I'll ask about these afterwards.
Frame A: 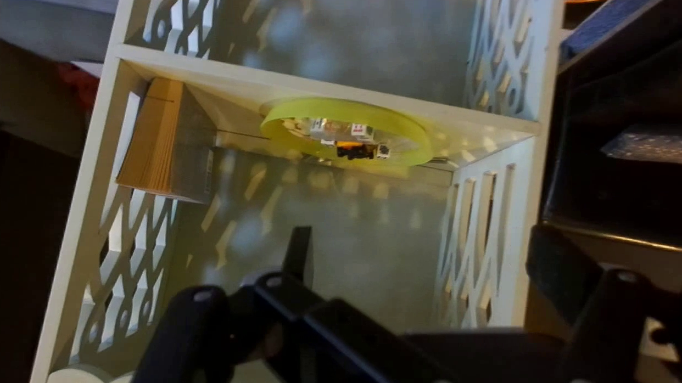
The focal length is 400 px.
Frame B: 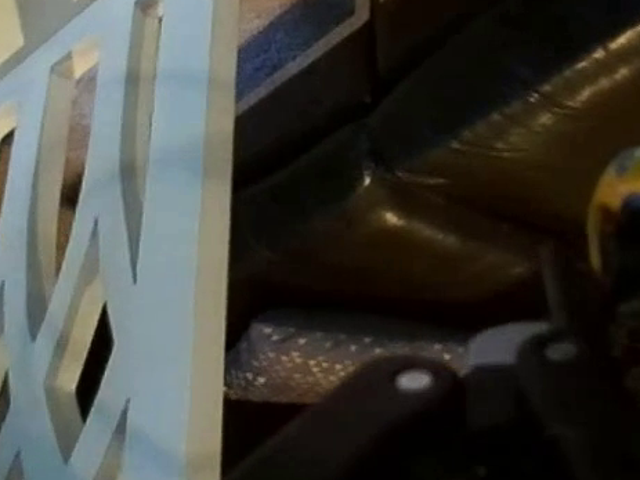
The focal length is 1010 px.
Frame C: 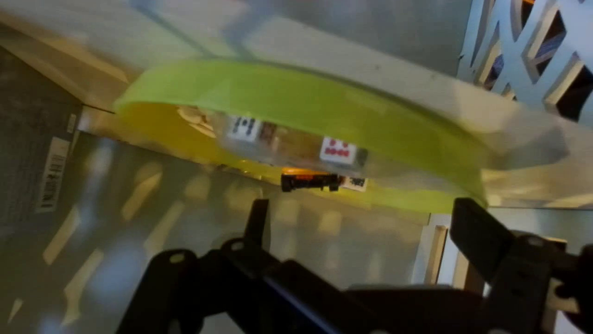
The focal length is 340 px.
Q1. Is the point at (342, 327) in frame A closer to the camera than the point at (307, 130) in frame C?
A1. yep

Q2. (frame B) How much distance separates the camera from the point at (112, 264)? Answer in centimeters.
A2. 36.6

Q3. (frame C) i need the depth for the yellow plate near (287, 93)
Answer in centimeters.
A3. 11.3

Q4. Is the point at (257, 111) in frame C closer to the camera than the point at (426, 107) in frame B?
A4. yep

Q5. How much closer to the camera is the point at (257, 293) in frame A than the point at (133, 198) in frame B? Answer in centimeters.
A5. 26.4

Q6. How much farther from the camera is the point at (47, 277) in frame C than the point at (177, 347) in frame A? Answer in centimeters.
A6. 22.5

